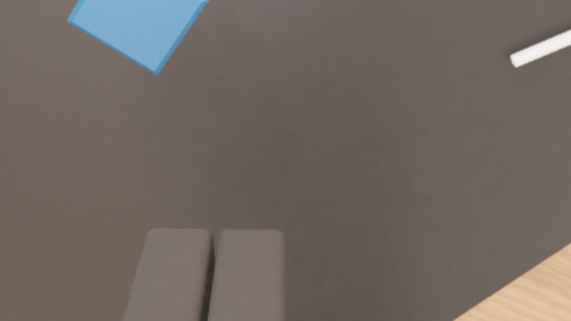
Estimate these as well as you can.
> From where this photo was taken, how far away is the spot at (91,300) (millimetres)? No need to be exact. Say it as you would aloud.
Two hundred twenty-three millimetres
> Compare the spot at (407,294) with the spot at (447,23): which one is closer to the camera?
The spot at (447,23)
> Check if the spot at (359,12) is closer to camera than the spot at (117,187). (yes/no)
Yes
